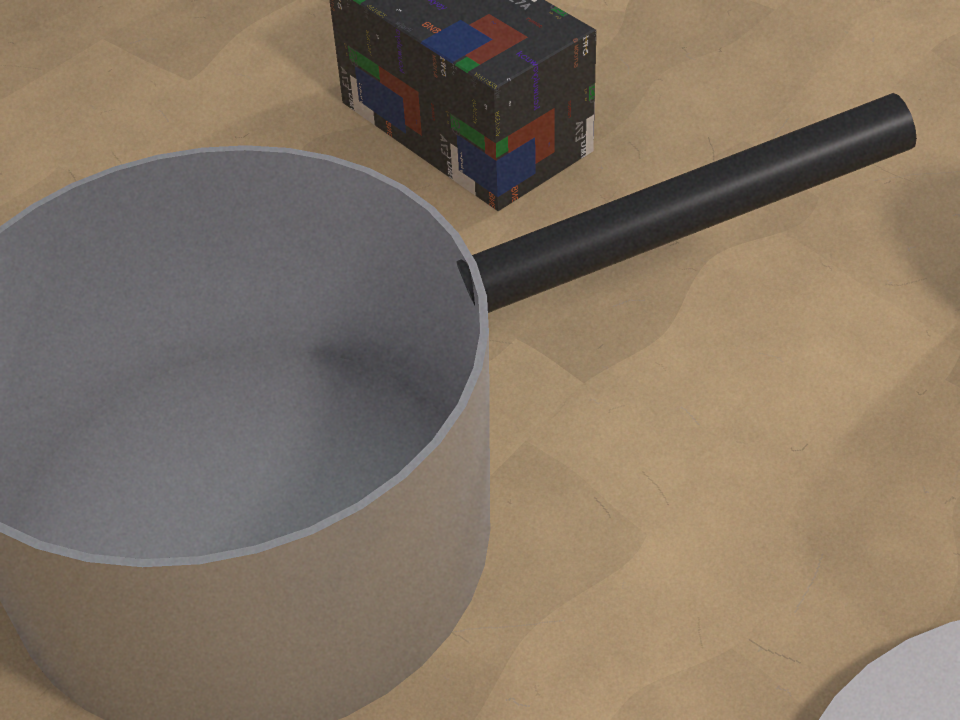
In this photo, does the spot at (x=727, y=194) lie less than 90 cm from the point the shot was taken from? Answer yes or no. Yes.
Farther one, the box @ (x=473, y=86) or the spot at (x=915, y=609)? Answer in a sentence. Seen from the camera, of the box @ (x=473, y=86) and the spot at (x=915, y=609) the further one is the box @ (x=473, y=86).
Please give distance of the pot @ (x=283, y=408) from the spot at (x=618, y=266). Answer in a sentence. Taking depth into account, the pot @ (x=283, y=408) and the spot at (x=618, y=266) are 17.3 cm apart.
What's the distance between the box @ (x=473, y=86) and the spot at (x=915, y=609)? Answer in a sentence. Going straight from the box @ (x=473, y=86) to the spot at (x=915, y=609) covers 30.1 cm.
